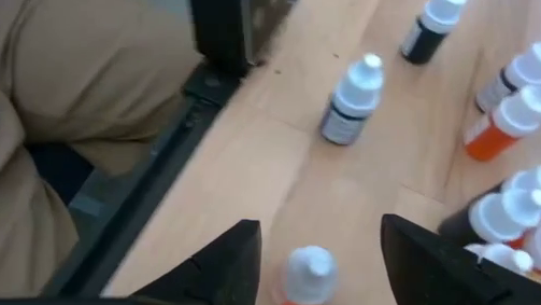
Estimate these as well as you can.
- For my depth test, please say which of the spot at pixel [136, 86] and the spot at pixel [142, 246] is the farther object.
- The spot at pixel [136, 86]
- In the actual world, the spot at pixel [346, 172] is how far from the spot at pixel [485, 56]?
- 12.4 centimeters
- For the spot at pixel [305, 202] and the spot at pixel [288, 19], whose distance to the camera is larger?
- The spot at pixel [288, 19]
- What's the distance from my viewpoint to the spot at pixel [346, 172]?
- 15.9 centimeters
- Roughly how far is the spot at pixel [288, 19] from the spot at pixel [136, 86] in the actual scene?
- 33.2 centimeters
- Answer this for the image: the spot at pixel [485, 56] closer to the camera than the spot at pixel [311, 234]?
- No
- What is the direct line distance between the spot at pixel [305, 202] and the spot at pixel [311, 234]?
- 1.4 centimeters
